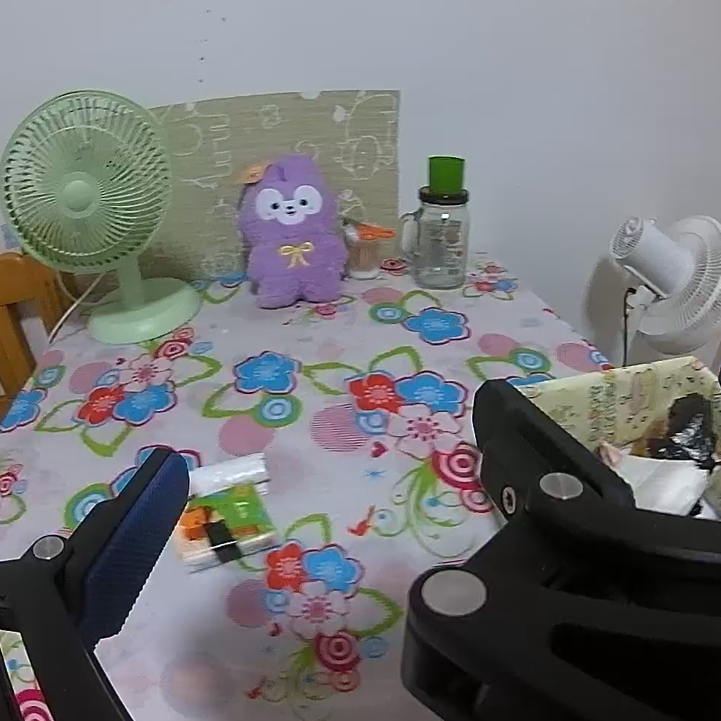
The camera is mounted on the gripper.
the purple plush toy @ <288, 210> width, estimated: 13.2 centimetres
depth at the purple plush toy @ <288, 210>: 60.4 centimetres
the green fan @ <84, 164> depth estimate: 38.8 centimetres
